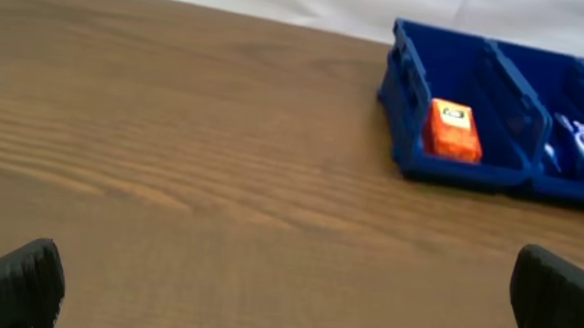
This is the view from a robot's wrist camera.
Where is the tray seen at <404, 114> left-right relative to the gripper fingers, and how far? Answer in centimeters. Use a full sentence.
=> For the fingers to line up with the tray seen at <404, 114>, the hand should shift 9.0 centimeters right.
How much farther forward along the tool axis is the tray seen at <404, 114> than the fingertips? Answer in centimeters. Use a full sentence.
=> Looking down the gripper's axis, the fingertips are behind the tray seen at <404, 114> by 28.8 centimeters.
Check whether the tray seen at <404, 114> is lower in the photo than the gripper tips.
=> No.
